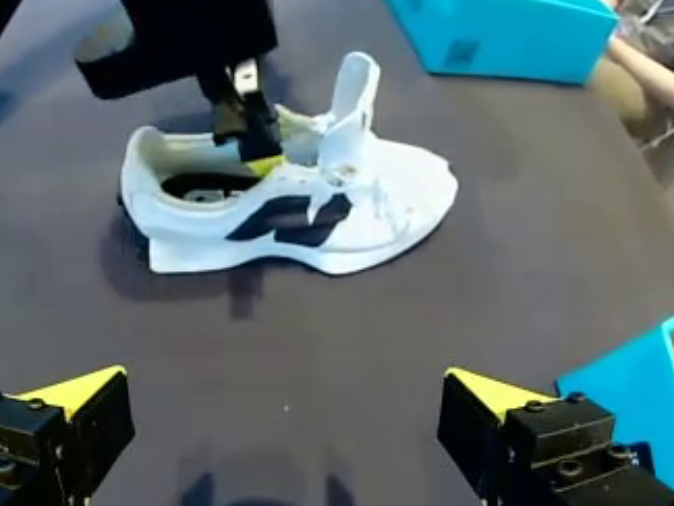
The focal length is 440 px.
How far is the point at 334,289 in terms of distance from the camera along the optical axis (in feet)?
1.23

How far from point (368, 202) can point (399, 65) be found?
0.28m

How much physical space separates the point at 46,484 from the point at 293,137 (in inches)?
12.11

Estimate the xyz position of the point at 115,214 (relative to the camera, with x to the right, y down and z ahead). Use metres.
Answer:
(-0.209, -0.034, 0.375)

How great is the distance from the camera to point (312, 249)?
0.37 meters

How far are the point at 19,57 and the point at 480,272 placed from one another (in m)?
0.67

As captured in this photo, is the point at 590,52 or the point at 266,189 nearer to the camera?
the point at 266,189

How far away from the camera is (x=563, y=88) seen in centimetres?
59.1

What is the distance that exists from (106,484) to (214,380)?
0.12 m

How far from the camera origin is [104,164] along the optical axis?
400 mm

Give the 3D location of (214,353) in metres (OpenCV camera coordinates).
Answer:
(-0.096, 0.081, 0.333)

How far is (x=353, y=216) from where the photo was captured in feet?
1.18

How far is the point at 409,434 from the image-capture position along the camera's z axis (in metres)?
0.33

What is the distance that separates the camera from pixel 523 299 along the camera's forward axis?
400mm

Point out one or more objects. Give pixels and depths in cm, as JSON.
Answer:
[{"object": "shoe", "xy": [299, 208], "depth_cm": 33.0}]

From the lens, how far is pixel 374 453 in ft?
1.03

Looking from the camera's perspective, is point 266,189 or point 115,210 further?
point 115,210
